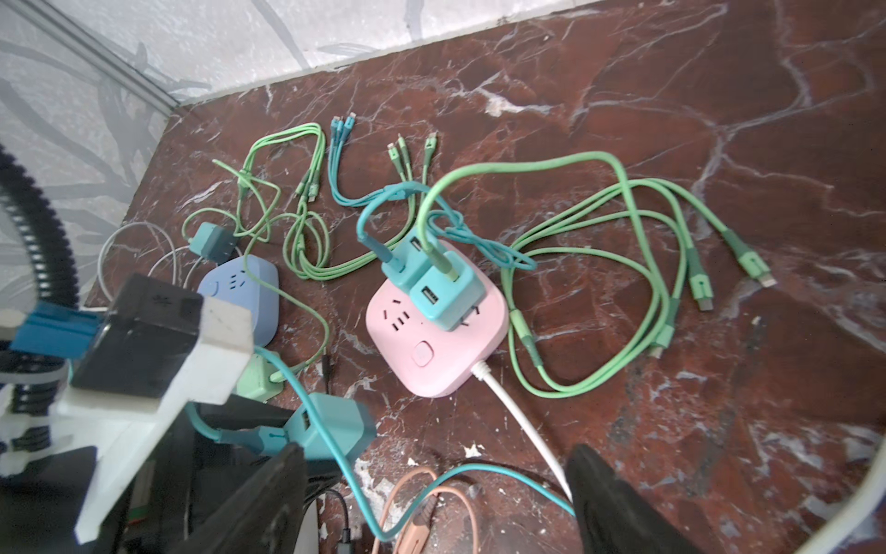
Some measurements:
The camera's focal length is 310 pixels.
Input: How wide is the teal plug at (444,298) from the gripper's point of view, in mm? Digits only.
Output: 40
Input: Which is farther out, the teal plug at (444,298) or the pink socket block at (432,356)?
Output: pink socket block
